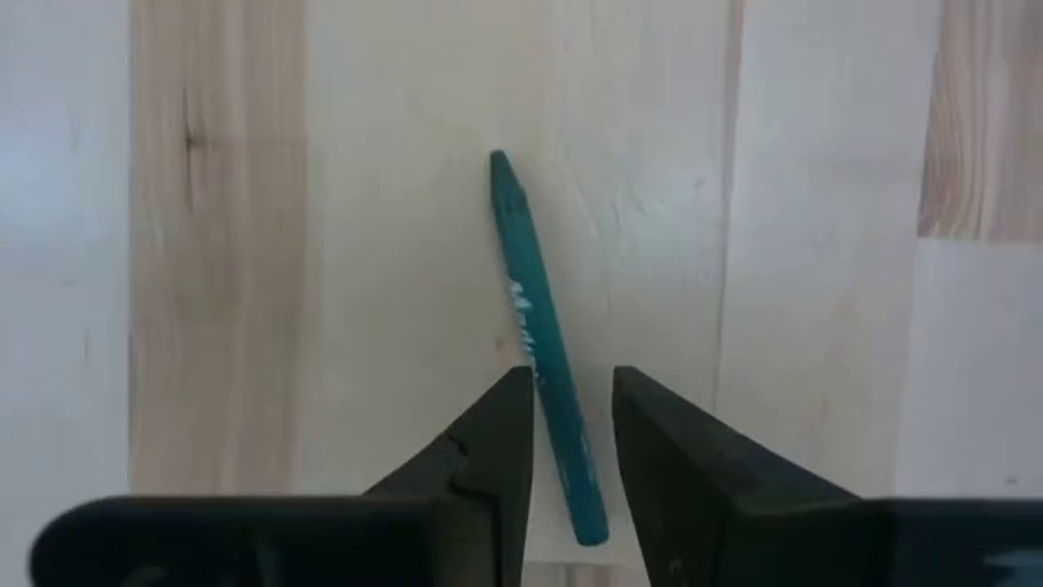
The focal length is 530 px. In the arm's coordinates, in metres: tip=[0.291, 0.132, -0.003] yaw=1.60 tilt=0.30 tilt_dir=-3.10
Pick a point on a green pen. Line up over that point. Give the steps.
Green pen: at (532, 310)
Where the gripper would land: (571, 382)
Error right in the image: about -0.009 m
Error up in the image: about 0.015 m
Image right, in the arm's axes = (cos(yaw), sin(yaw)) = (cos(1.60), sin(1.60)) = (-0.029, 1.000)
Image up, in the arm's axes = (-sin(yaw), cos(yaw)) = (-1.000, -0.029)
Move = error right * image right + error up * image up = -0.009 * (-0.029, 1.000) + 0.015 * (-1.000, -0.029) = (-0.015, -0.009) m
New position = tip + move = (0.291, 0.132) + (-0.015, -0.009) = (0.276, 0.123) m
Distance to move = sqrt((-0.015)^2 + (-0.009)^2) = 0.017 m
Already lined up (within 0.02 m)? 0.017 < 0.02, so yes
